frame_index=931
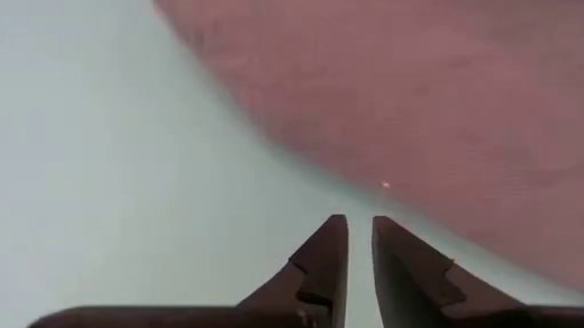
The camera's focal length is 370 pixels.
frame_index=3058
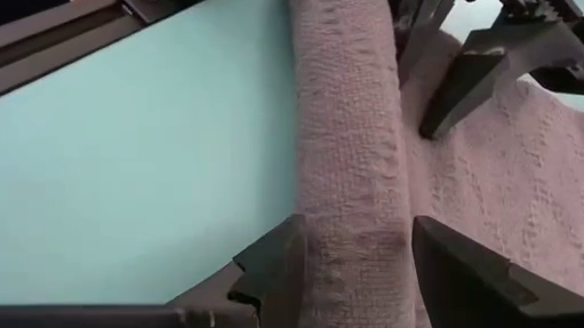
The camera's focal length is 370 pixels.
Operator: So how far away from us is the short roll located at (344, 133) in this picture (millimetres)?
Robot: About 127 mm
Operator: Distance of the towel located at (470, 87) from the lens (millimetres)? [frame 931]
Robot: About 182 mm
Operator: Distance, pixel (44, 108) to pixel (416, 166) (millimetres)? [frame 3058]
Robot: About 147 mm
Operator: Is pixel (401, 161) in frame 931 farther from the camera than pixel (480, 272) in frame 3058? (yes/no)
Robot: Yes
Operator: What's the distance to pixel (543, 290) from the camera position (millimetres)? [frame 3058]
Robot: About 59 mm
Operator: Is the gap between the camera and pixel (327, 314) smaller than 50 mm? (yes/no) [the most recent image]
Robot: No
